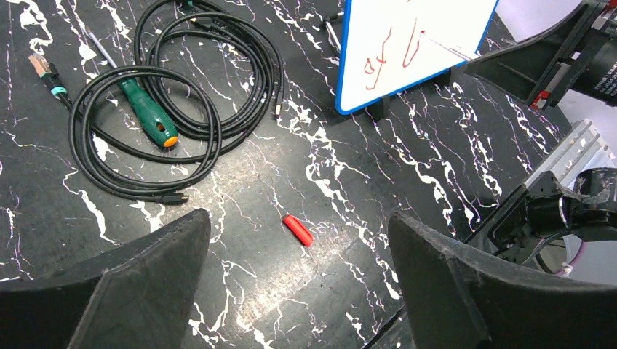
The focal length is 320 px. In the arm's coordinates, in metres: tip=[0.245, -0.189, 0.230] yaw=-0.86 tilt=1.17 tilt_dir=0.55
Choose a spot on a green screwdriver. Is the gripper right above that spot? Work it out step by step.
Green screwdriver: pixel (157, 123)
Spot straight below the gripper: (230, 242)
Offset right in the picture ~ -0.084 m
Offset up in the picture ~ 0.115 m
Picture right, in the arm's axes = (cos(yaw), sin(yaw)) = (cos(-0.86), sin(-0.86)) = (0.652, -0.758)
Picture up, in the arm's axes = (-sin(yaw), cos(yaw)) = (0.758, 0.652)
Move = offset right * picture right + offset up * picture up = -0.084 * (0.652, -0.758) + 0.115 * (0.758, 0.652) = (0.032, 0.139) m
Goal = tip + move = (0.245, -0.189) + (0.032, 0.139) = (0.277, -0.050) m
Distance to move = sqrt(0.032**2 + 0.139**2) = 0.143 m
Lined up (within 0.02 m)? 0.143 >= 0.02, so no
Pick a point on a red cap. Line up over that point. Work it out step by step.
Red cap: pixel (303, 234)
Spot straight below the gripper: (230, 242)
Offset right in the picture ~ 0.081 m
Offset up in the picture ~ 0.010 m
Picture right, in the arm's axes = (cos(yaw), sin(yaw)) = (cos(-0.86), sin(-0.86)) = (0.652, -0.758)
Picture up, in the arm's axes = (-sin(yaw), cos(yaw)) = (0.758, 0.652)
Move = offset right * picture right + offset up * picture up = 0.081 * (0.652, -0.758) + 0.010 * (0.758, 0.652) = (0.060, -0.055) m
Goal = tip + move = (0.245, -0.189) + (0.060, -0.055) = (0.305, -0.244) m
Distance to move = sqrt(0.060**2 + (-0.055)**2) = 0.081 m
Lined up to begin with (within 0.02 m)? 0.081 >= 0.02, so no
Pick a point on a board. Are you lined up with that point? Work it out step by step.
Board: pixel (393, 54)
Spot straight below the gripper: (230, 242)
Offset right in the picture ~ 0.174 m
Offset up in the picture ~ 0.226 m
Picture right, in the arm's axes = (cos(yaw), sin(yaw)) = (cos(-0.86), sin(-0.86)) = (0.652, -0.758)
Picture up, in the arm's axes = (-sin(yaw), cos(yaw)) = (0.758, 0.652)
Move = offset right * picture right + offset up * picture up = 0.174 * (0.652, -0.758) + 0.226 * (0.758, 0.652) = (0.285, 0.015) m
Goal = tip + move = (0.245, -0.189) + (0.285, 0.015) = (0.530, -0.174) m
Distance to move = sqrt(0.285**2 + 0.015**2) = 0.285 m
Lined up (within 0.02 m)? 0.285 >= 0.02, so no
